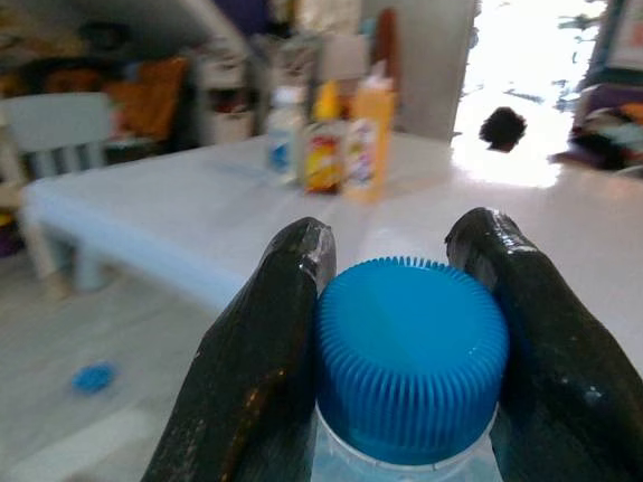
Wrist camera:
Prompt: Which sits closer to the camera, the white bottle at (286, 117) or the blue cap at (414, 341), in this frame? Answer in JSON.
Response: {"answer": "blue cap"}

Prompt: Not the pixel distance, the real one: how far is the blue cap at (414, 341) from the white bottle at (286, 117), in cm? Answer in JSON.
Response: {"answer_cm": 56.4}

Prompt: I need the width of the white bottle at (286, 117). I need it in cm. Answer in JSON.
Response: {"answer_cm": 4.6}

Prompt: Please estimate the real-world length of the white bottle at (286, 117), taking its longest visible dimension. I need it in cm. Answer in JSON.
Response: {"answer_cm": 13.1}

